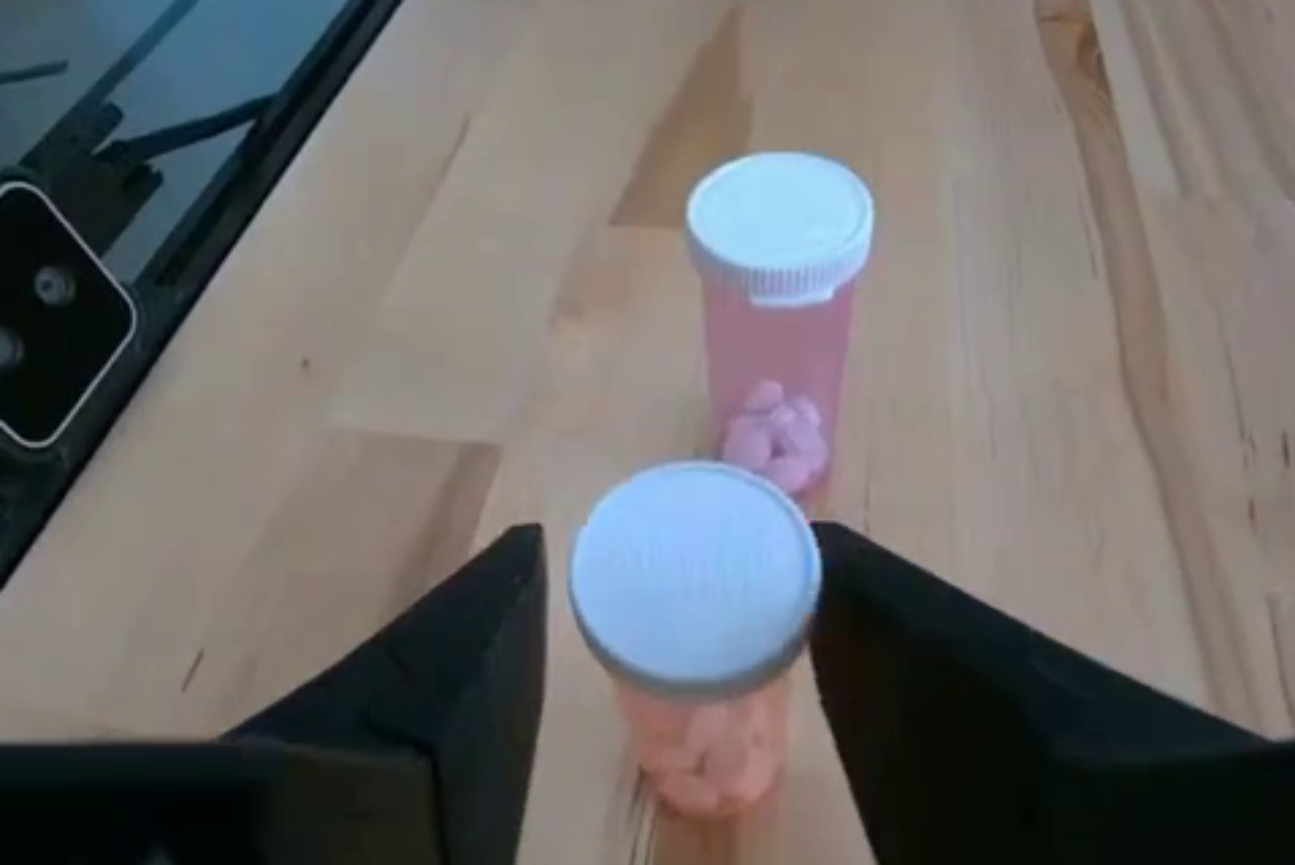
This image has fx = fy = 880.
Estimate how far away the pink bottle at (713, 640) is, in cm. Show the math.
Real size ~ 2.3 cm
Endpoints: (574, 611), (794, 658)
Apparent size = sqrt((794 - 574)**2 + (658 - 611)**2) = 225 px
Distance = focal length * real size / apparent size = 880 * 2.3 / 225 = 9.0 cm
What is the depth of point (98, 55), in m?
1.999
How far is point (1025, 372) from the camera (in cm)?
17.9
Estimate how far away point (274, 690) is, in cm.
15.6
